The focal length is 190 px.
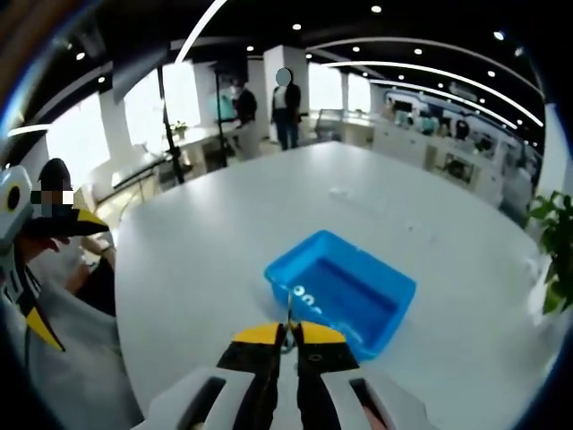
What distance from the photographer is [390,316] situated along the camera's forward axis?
0.737ft

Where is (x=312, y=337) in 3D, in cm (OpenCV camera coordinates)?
(1.1, 5.2, 8.1)

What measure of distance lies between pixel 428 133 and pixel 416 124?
1.141 ft

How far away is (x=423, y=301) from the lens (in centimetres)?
23.6

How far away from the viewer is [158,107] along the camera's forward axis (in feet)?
1.874

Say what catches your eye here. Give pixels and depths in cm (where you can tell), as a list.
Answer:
- container (345,291): 26.7 cm
- tweezers (289,312)

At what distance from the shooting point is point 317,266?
308 mm

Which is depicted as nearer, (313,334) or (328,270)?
(313,334)

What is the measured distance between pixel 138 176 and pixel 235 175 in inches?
16.75

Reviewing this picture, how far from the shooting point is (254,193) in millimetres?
527

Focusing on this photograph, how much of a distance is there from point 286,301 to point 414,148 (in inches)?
93.96

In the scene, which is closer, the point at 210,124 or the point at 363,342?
the point at 363,342

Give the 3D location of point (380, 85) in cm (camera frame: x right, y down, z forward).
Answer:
(251.2, -392.0, 363.9)

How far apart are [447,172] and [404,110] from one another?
176.4 cm

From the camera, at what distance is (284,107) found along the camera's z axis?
2.019 m

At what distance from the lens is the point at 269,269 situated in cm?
24.6

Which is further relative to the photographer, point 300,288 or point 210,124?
point 210,124

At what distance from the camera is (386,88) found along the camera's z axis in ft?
11.801
